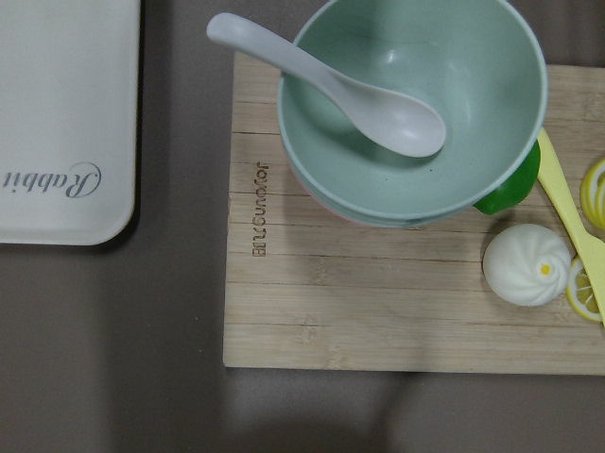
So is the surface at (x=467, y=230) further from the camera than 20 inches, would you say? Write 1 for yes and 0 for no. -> 0
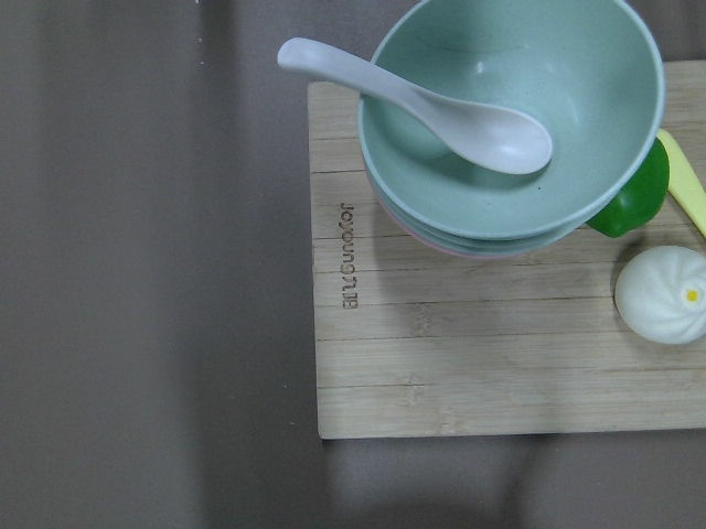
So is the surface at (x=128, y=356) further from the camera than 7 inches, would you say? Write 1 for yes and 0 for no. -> 1
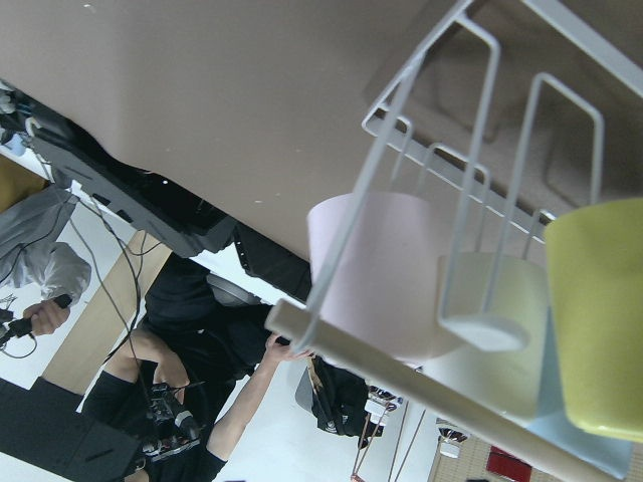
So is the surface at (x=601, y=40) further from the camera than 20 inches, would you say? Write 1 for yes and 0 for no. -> 0
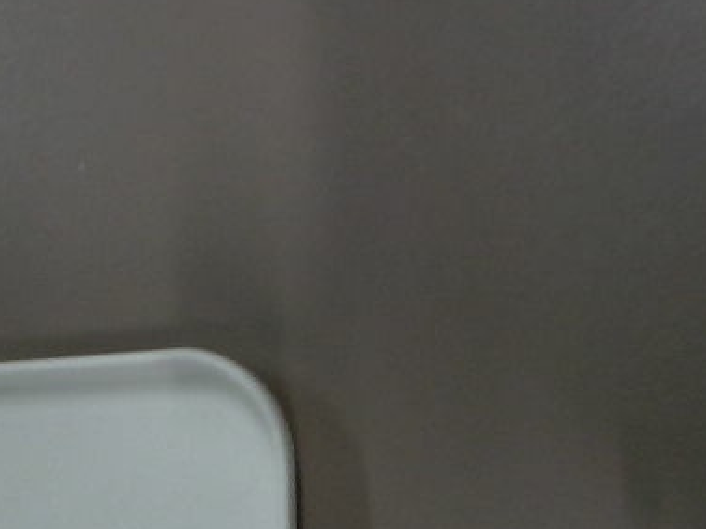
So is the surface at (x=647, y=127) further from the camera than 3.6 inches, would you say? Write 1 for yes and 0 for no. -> 1
